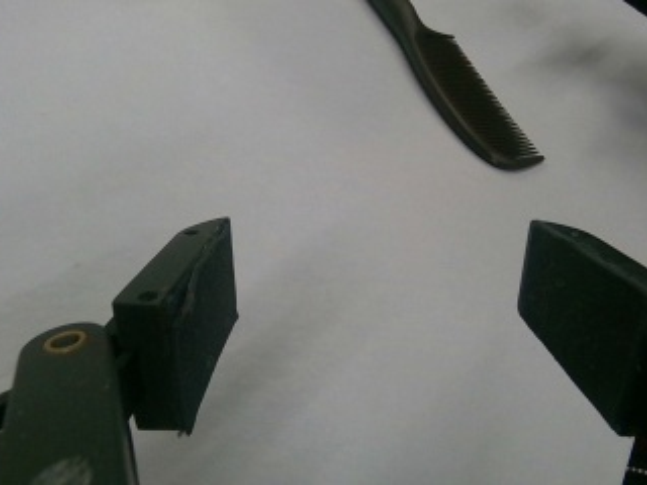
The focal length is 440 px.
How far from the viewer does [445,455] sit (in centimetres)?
14.5

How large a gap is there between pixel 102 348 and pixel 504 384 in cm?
15.1

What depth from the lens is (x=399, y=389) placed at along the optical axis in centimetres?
15.2

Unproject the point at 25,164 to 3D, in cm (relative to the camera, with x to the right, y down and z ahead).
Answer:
(-10.3, -2.7, 15.3)

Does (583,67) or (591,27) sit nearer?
(583,67)

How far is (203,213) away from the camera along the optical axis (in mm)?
165

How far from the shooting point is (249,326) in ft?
0.48

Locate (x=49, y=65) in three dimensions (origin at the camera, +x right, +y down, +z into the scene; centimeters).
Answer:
(-11.1, -7.2, 18.0)

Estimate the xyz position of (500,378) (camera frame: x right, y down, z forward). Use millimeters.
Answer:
(69, 53, 168)

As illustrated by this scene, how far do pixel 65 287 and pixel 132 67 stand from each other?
108mm

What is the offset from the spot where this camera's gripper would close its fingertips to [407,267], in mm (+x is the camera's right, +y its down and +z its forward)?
(22, 9, 71)

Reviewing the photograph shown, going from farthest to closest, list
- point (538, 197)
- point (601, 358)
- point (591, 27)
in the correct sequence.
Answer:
1. point (591, 27)
2. point (538, 197)
3. point (601, 358)

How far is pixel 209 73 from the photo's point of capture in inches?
8.13

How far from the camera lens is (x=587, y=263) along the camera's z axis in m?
0.08

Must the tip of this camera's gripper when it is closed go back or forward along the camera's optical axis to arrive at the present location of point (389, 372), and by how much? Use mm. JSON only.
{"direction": "forward", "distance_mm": 43}

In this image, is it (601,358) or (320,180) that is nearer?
(601,358)

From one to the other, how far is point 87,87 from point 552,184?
239mm

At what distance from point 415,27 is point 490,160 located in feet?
0.32

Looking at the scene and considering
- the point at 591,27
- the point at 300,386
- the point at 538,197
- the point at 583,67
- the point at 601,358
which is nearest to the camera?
the point at 601,358

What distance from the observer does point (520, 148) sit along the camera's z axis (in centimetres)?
24.8

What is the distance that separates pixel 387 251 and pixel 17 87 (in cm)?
15.7

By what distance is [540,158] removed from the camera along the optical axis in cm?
25.2

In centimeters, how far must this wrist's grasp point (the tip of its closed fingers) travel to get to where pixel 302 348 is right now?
5.5

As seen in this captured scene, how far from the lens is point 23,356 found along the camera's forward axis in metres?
0.06

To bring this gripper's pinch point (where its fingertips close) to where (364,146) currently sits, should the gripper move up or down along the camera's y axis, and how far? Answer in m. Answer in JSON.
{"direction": "up", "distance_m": 0.049}
